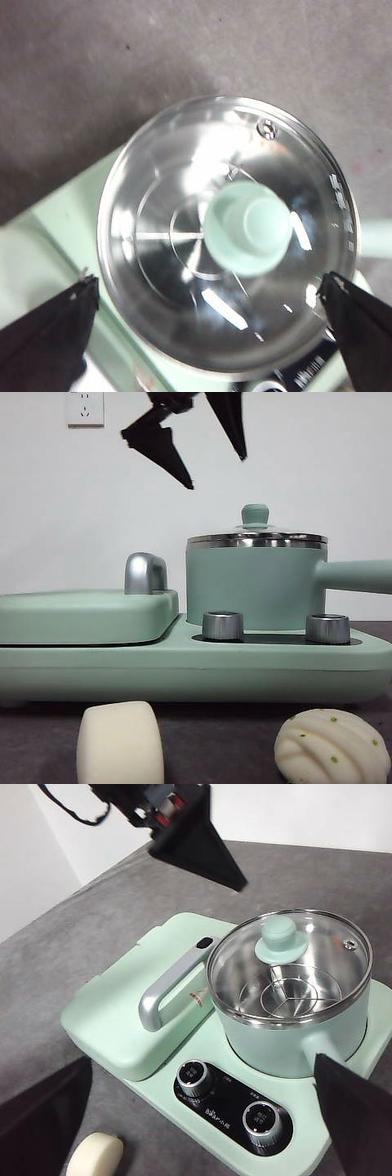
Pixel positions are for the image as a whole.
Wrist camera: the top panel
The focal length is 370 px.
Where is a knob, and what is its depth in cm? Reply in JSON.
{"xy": [247, 227], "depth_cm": 17.2}
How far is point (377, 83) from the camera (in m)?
0.435
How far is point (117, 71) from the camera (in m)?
0.355
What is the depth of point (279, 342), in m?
0.220
